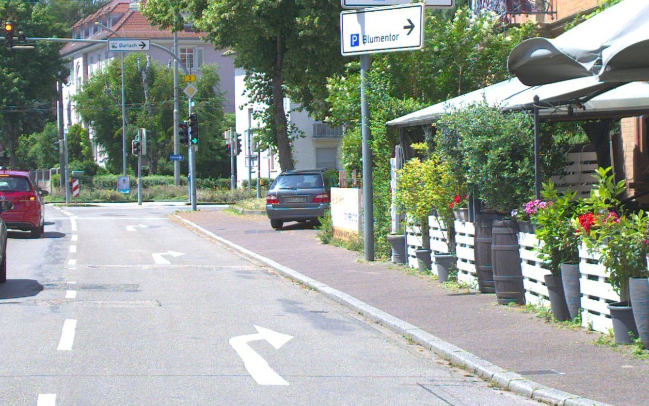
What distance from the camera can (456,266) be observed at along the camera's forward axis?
21589 millimetres

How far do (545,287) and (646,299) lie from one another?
357 cm

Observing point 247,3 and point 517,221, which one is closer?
point 517,221

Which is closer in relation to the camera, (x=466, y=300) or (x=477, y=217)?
(x=466, y=300)

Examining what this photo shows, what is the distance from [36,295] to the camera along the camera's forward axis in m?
20.4

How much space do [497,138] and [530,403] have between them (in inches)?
270

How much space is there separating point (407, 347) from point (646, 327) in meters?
2.24

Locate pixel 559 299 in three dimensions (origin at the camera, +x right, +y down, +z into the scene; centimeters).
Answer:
(244, 99, 1727)

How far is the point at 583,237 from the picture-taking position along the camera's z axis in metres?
16.2

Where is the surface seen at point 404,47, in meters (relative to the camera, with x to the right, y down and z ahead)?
(1.26, -2.42, 26.08)

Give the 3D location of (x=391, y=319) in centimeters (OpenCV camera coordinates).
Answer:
(73, 126, 1796)

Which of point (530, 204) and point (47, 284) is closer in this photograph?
point (530, 204)

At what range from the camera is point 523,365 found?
13695 millimetres

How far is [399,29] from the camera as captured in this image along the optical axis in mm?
26186

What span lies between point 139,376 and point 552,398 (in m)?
3.14

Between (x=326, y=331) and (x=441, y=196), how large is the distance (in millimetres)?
5527

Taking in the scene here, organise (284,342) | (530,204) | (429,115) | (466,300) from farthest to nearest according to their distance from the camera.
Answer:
(429,115) > (466,300) > (530,204) > (284,342)

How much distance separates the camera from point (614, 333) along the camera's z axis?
50.3 ft

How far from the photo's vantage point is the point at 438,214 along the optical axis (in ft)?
77.0

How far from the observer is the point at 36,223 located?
39135mm

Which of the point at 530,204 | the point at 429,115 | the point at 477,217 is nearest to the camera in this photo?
the point at 530,204

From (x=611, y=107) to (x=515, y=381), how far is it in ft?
28.9

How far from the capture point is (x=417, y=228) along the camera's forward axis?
23651 mm
